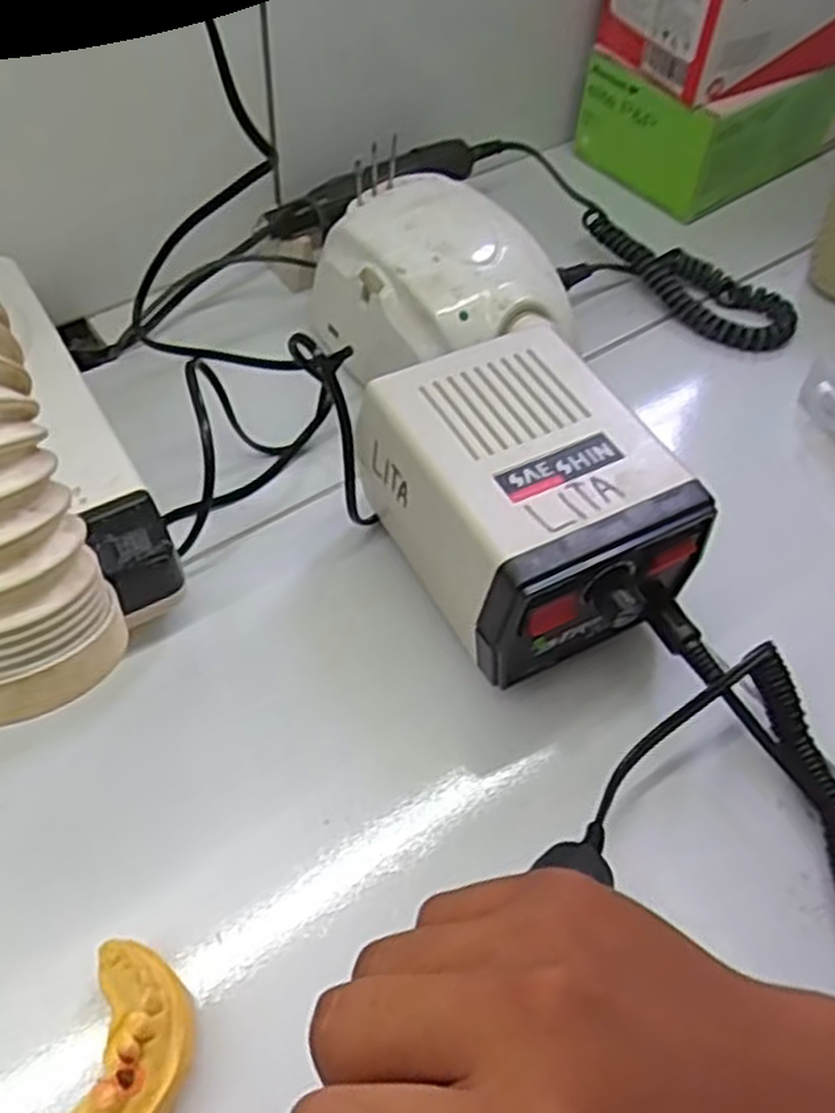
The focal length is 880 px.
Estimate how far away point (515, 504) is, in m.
0.346
